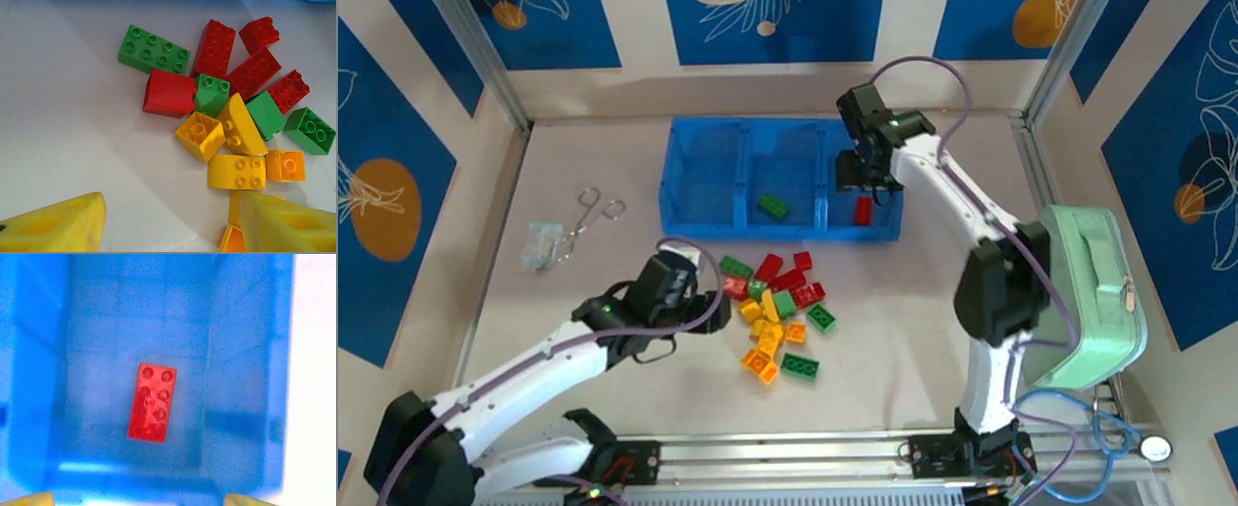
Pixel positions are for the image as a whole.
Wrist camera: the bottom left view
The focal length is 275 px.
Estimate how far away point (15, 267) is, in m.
0.138
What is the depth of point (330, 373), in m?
0.255
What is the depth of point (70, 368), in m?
0.245
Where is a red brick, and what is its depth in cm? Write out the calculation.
Location: (153, 401)
Edges: (146, 441), (158, 365)
Span in the image = sqrt((158 - 146)^2 + (441 - 365)^2) = 77 px
Physical span: about 6.4 cm
Depth = focal length * physical span / span in the image = 275 * 6.4 / 77 = 22.9 cm
